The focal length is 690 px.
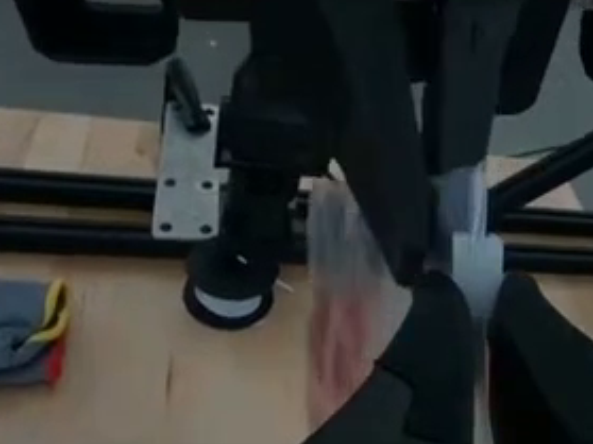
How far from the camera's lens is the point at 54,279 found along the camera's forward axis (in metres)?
0.538

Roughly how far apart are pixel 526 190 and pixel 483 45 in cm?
44.4

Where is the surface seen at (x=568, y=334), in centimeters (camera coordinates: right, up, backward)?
(3.3, -1.4, -7.9)

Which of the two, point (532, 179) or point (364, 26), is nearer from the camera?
point (364, 26)

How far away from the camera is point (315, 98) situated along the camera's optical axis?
6.04 inches

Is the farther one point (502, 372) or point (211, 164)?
point (211, 164)

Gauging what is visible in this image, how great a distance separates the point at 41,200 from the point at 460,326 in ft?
1.790

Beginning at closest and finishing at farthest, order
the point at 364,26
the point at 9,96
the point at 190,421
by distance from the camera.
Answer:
1. the point at 364,26
2. the point at 190,421
3. the point at 9,96

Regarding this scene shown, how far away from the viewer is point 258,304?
1.736ft

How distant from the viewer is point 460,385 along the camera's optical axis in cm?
6.9

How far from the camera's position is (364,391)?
0.069 meters

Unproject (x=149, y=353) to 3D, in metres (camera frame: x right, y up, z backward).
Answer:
(-0.098, -0.090, -0.501)

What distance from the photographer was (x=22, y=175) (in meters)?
0.589

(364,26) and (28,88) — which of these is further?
(28,88)

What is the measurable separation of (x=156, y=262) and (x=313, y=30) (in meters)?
0.440

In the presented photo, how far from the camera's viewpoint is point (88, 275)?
1.785 ft

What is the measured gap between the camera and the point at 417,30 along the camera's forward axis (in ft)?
0.539

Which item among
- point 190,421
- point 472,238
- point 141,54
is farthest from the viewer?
point 190,421

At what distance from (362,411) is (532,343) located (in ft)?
0.081

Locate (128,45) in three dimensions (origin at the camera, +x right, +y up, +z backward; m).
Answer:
(-0.043, 0.046, -0.187)

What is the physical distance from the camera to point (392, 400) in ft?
0.219

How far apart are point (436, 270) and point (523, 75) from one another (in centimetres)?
7.7

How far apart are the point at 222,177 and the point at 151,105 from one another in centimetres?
143.3
